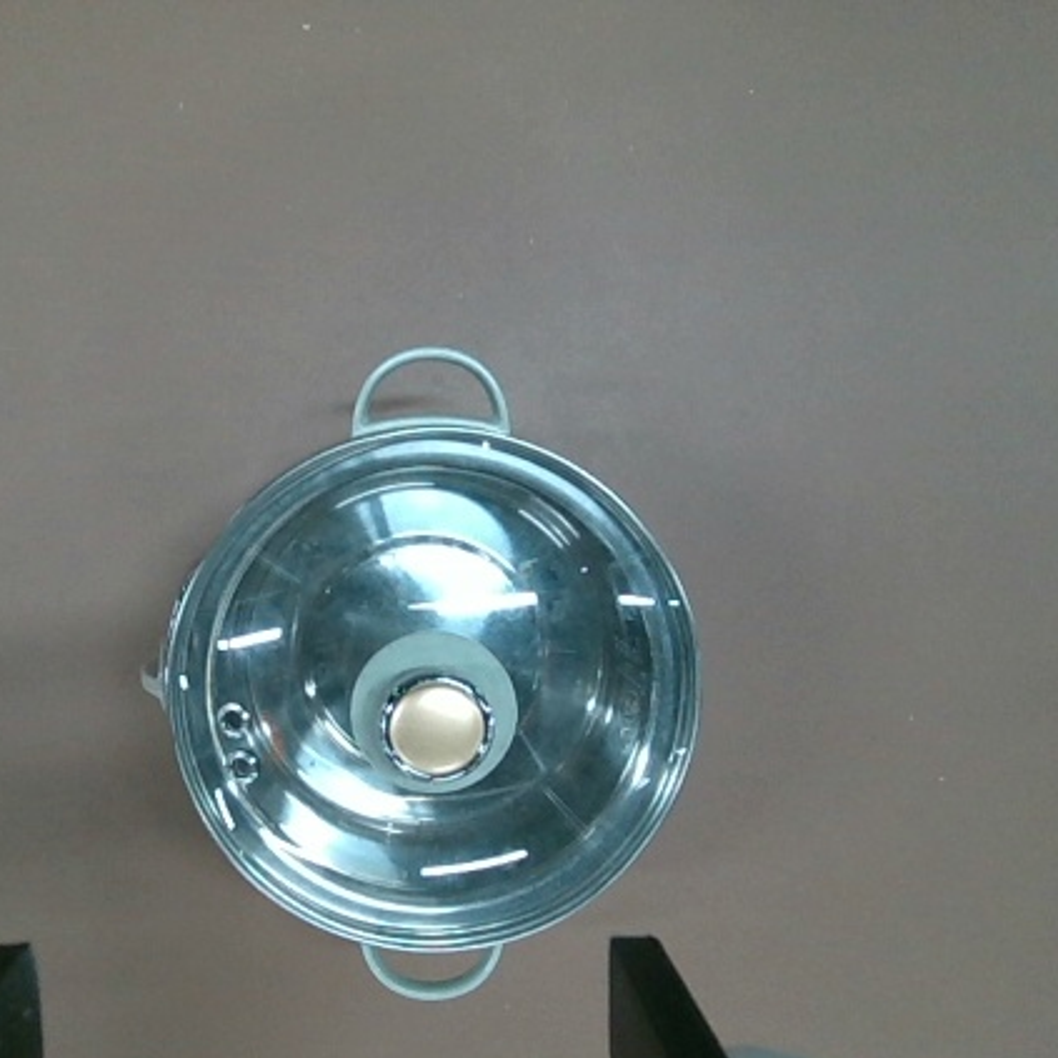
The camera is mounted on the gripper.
For the pot @ (423,676), the width is 24.0 cm.
From the viewpoint of this photo, the pot @ (423,676) is 39.2 cm away.
